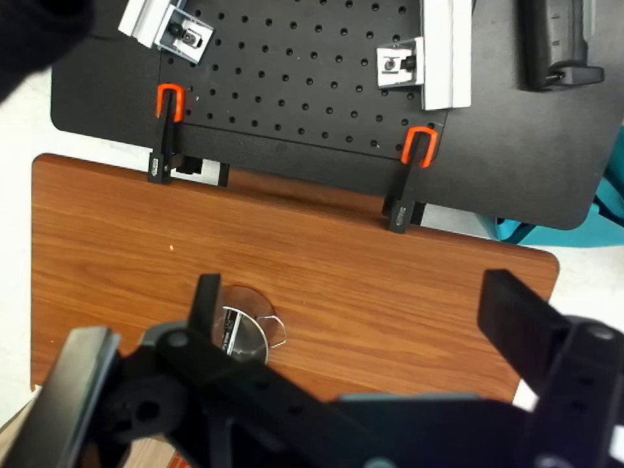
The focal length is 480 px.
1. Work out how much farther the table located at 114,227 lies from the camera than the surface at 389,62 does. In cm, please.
9.2 cm
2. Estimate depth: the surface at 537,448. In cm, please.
7.7 cm
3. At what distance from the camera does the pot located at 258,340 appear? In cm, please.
50.3 cm
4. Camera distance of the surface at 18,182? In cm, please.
142.7 cm
